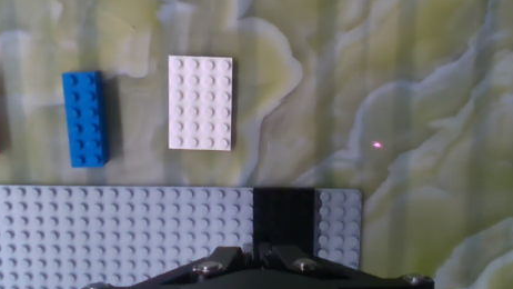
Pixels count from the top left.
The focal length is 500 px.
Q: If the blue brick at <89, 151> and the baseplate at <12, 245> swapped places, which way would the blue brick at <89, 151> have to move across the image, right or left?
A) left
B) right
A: A) left
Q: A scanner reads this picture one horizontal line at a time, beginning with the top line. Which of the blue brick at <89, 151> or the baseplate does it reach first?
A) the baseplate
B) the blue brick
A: B) the blue brick
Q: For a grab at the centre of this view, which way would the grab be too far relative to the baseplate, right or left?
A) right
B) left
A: A) right
